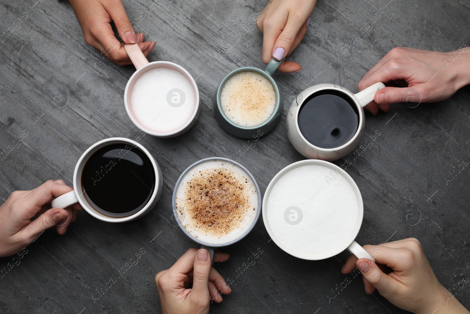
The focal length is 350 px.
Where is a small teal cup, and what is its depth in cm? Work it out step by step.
Position in the image: (266, 123)
Opposite edges: (232, 134), (281, 59)
Apparent span = √((281 - 232)² + (134 - 59)²) = 90 px
Actual span ≈ 10.5 cm
Distance = focal length · actual span / apparent span = 350 · 10.5 / 90 = 40.8 cm
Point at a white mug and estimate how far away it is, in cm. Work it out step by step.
Position in the image: (310, 210)
Opposite edges: (272, 179), (374, 259)
Apparent span = √((374 - 272)² + (259 - 179)²) = 130 px
Actual span ≈ 14.3 cm
Distance = focal length · actual span / apparent span = 350 · 14.3 / 130 = 38.5 cm
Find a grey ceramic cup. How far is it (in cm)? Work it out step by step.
Position in the image: (186, 231)
Opposite edges: (210, 258), (225, 158)
Apparent span = √((225 - 210)² + (258 - 158)²) = 101 px
Actual span ≈ 11.1 cm
Distance = focal length · actual span / apparent span = 350 · 11.1 / 101 = 38.5 cm
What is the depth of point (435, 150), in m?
0.454
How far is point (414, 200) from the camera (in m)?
0.451
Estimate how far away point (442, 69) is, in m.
0.428
